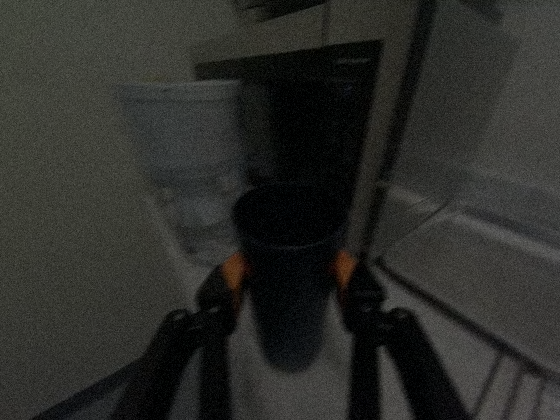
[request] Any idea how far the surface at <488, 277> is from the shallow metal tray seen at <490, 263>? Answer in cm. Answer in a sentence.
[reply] distance from the surface at <488, 277> to the shallow metal tray seen at <490, 263> is roughly 4.3 centimetres
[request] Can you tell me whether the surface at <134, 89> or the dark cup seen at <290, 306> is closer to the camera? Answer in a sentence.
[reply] From the camera's viewpoint, the closer of the surface at <134, 89> and the dark cup seen at <290, 306> is the dark cup seen at <290, 306>.
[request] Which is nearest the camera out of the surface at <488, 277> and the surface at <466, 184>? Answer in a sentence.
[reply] In the comparison between the surface at <488, 277> and the surface at <466, 184>, the closer to the camera is the surface at <488, 277>.
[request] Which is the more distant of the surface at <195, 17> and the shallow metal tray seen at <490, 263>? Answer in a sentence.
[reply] From the camera's viewpoint, the farther of the surface at <195, 17> and the shallow metal tray seen at <490, 263> is the surface at <195, 17>.
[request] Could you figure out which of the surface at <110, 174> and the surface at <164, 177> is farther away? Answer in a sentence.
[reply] Between the surface at <110, 174> and the surface at <164, 177>, the greater distance from the camera belongs to the surface at <110, 174>.
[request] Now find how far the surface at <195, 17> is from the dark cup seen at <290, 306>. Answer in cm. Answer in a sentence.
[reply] distance from the dark cup seen at <290, 306> to the surface at <195, 17> is roughly 75.1 centimetres
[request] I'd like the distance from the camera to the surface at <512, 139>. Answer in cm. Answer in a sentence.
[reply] Seen from the camera, the surface at <512, 139> lies at a depth of 41.0 centimetres.
